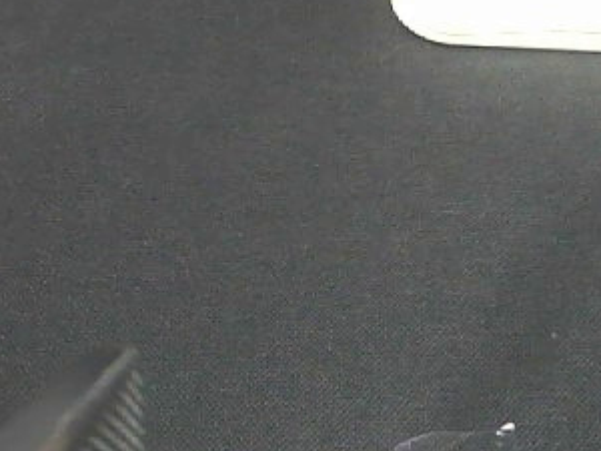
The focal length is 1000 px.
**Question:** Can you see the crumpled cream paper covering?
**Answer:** no

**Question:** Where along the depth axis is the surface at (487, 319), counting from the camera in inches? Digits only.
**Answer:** 15.4

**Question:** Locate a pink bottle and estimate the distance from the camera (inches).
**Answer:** no pink bottle in view

